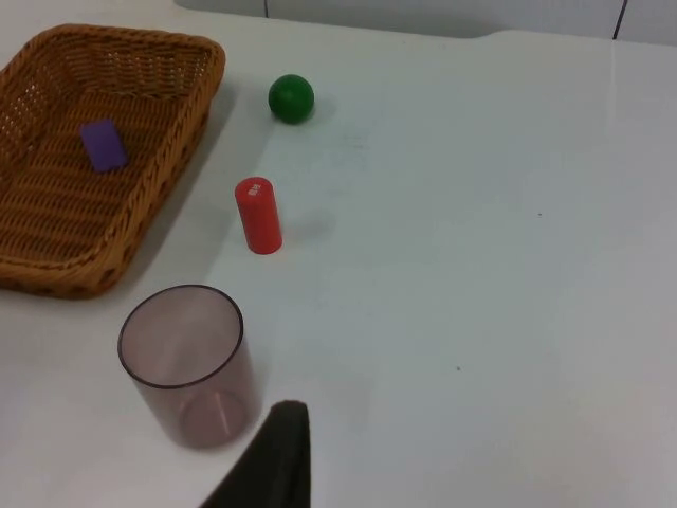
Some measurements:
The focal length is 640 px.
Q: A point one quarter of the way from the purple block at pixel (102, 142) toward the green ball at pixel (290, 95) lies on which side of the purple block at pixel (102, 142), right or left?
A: right
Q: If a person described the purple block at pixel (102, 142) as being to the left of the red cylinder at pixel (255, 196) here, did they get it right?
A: yes
